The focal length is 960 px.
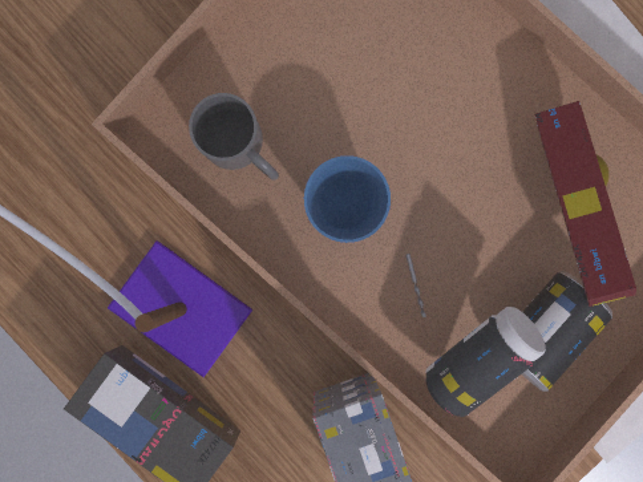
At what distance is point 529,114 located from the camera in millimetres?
1056

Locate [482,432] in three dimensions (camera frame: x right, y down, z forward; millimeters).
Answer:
(177, 209, 1050)

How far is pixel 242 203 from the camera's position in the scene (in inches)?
41.45

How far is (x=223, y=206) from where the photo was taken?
1053 mm

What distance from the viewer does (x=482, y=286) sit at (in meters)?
1.053

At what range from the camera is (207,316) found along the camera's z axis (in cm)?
103.9

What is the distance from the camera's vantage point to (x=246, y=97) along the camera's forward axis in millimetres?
1055

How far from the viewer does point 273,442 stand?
105.3 cm

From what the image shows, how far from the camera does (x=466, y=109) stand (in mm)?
1055

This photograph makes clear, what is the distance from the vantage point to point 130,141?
1053 mm

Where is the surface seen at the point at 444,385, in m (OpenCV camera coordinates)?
(0.123, 0.144, 0.958)

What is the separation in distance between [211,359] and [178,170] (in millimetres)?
208

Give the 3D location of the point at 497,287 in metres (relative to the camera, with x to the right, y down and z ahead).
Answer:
(0.193, 0.051, 1.053)
